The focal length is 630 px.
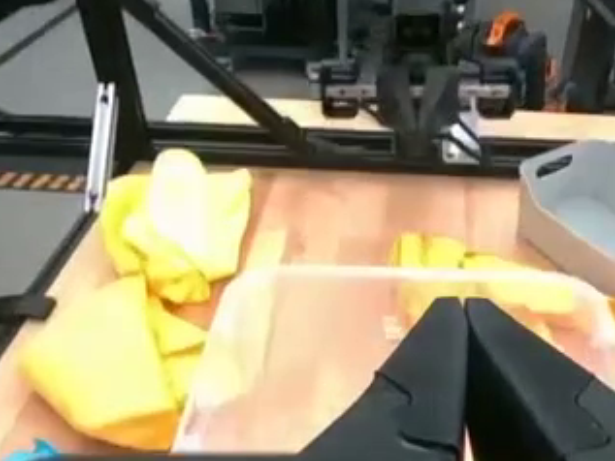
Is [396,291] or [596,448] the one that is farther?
[396,291]

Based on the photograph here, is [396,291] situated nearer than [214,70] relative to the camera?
Yes

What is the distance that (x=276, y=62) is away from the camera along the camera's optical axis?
3.004 meters

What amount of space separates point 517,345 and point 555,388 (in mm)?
14

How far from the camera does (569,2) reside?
3484 mm

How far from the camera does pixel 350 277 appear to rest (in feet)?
1.414

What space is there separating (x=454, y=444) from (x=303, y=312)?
0.403 m

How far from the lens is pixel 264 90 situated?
2799 mm

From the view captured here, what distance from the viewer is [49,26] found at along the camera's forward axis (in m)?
3.424

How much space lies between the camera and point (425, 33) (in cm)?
55.4

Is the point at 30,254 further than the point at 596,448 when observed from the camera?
Yes

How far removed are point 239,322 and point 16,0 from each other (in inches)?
29.14

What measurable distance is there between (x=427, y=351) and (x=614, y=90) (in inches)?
93.62

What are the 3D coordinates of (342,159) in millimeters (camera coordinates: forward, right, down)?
(789, 46, -88)

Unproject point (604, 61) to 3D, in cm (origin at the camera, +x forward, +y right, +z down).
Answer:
(212.6, 106.9, -61.4)

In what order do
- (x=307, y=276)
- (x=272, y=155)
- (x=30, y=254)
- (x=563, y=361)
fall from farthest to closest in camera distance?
(x=30, y=254)
(x=272, y=155)
(x=307, y=276)
(x=563, y=361)

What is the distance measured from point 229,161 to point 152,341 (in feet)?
1.049

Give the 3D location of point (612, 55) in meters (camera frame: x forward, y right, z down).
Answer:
(2.073, 1.072, -0.620)

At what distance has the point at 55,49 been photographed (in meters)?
3.207

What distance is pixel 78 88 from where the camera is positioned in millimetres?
2871

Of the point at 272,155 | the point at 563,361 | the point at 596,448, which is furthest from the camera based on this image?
the point at 272,155

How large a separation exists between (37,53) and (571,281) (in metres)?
3.257

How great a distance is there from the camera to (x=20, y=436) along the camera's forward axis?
527 mm
